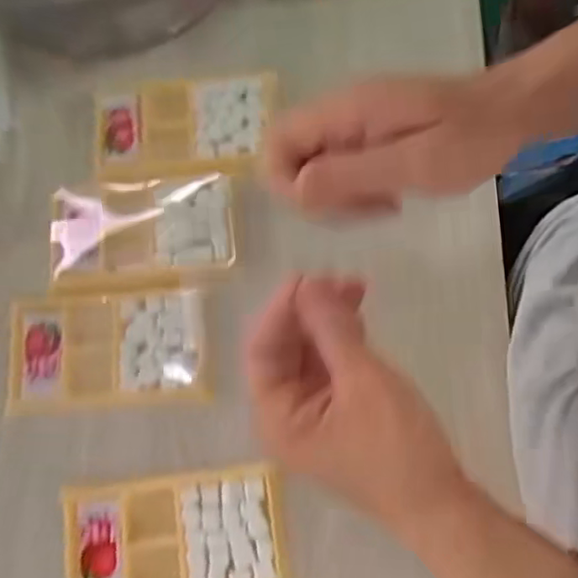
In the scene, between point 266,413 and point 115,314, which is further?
point 115,314

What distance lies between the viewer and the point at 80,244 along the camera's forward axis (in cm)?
43.1

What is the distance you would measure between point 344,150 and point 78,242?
0.24m

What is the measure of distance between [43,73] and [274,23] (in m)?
0.18

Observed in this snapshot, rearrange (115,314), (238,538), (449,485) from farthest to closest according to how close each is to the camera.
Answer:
(115,314), (238,538), (449,485)

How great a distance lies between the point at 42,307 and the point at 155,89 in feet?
0.58

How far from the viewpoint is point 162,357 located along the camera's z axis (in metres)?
0.40

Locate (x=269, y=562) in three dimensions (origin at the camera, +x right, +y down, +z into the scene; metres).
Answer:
(-0.012, 0.162, 0.365)

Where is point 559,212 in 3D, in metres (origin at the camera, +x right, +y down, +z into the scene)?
(0.190, -0.053, 0.434)

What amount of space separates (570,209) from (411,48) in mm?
187

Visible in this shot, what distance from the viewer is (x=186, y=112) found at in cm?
45.1

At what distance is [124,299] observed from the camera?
0.42m

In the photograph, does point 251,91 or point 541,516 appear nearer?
point 541,516

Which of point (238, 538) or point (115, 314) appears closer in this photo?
point (238, 538)

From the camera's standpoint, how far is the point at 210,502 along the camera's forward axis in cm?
37.7

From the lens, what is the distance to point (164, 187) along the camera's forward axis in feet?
1.44

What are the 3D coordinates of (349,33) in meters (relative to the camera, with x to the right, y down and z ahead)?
(0.048, -0.206, 0.497)

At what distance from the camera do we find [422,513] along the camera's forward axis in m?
0.24

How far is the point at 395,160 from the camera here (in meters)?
0.26

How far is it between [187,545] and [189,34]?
1.215 ft

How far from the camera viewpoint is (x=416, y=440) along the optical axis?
24.8 centimetres

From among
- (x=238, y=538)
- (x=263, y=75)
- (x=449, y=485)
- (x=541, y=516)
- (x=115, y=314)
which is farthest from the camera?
(x=263, y=75)

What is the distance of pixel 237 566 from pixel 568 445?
0.20m
